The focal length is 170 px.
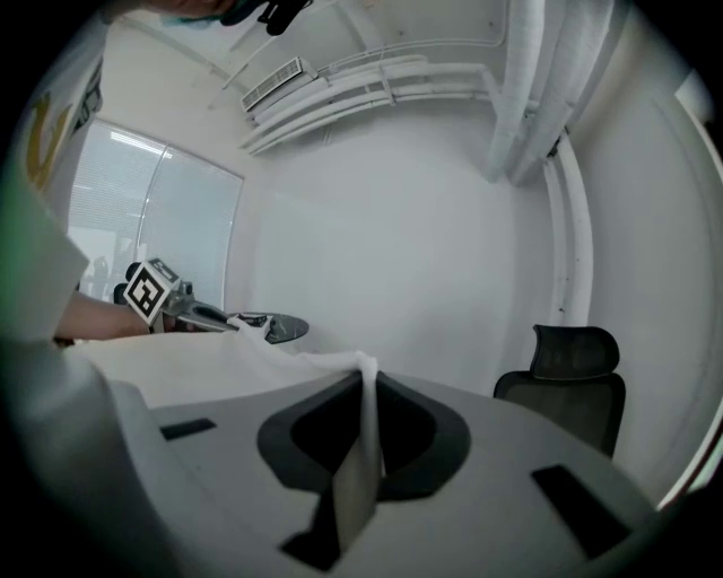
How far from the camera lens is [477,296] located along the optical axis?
42.45 inches

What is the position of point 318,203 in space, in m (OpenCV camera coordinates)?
(-0.493, -0.864, 1.644)

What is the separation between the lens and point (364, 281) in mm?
1423

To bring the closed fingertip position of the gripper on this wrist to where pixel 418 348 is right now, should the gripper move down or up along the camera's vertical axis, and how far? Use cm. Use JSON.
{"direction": "down", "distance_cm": 42.6}

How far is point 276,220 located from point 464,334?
7.569 feet

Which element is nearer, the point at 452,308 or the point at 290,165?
the point at 452,308

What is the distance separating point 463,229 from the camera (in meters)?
1.122

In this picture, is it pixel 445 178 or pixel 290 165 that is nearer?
pixel 445 178

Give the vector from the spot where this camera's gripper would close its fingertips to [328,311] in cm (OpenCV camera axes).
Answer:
(-33.9, 18.0, 145.4)

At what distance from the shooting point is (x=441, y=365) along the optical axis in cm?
116.2

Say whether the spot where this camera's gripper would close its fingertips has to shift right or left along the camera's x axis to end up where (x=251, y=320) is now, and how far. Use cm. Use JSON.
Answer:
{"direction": "left", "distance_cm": 73.1}

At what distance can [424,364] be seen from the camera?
3.984 ft

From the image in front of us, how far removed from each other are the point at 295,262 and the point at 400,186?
50.16 inches

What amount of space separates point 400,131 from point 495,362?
2.192 m

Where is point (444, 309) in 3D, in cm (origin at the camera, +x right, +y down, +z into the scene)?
(57.9, 17.3, 116.9)

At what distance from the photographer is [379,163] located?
1.394 metres

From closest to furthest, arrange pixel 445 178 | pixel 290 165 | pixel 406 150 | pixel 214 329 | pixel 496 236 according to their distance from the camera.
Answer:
pixel 214 329 → pixel 496 236 → pixel 445 178 → pixel 406 150 → pixel 290 165

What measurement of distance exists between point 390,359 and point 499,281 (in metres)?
1.024

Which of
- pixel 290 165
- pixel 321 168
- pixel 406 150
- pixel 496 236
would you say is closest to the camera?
pixel 496 236

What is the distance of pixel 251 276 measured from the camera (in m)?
2.074

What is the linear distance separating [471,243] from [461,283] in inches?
12.13

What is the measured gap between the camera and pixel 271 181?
201.9 cm

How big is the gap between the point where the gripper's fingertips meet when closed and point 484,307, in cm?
127.8

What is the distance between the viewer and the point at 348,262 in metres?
1.485

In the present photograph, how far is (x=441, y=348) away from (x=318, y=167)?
219.1 centimetres

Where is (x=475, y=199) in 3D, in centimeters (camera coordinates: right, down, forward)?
(83.9, -66.5, 108.4)

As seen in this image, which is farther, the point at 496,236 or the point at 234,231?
the point at 234,231
